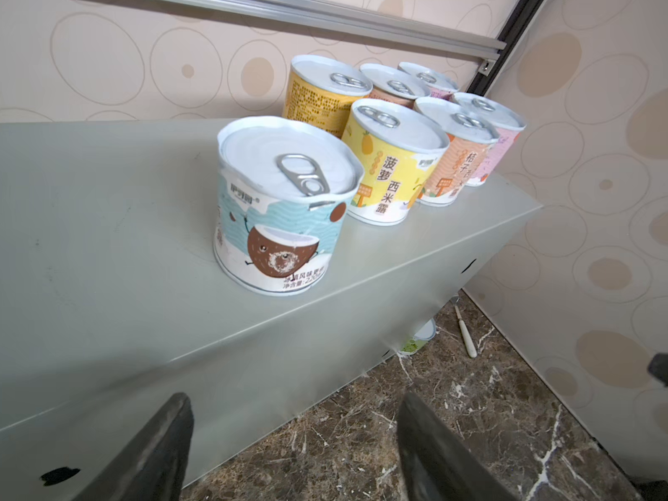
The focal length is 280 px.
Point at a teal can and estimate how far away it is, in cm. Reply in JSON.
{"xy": [283, 207], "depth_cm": 11.8}
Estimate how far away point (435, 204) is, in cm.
26.0
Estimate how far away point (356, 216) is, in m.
0.22
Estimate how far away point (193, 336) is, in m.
0.13
